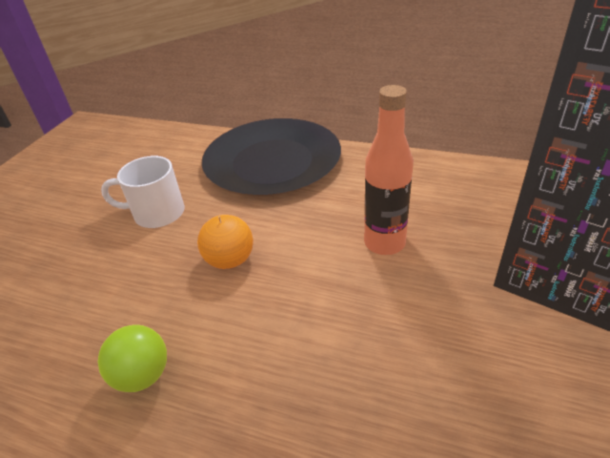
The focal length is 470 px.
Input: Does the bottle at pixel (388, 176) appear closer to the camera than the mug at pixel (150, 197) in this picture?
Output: yes
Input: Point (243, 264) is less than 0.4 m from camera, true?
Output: no
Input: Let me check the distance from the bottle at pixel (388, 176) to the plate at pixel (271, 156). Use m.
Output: 0.348 m
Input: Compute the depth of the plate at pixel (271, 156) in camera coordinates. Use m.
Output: 0.867 m
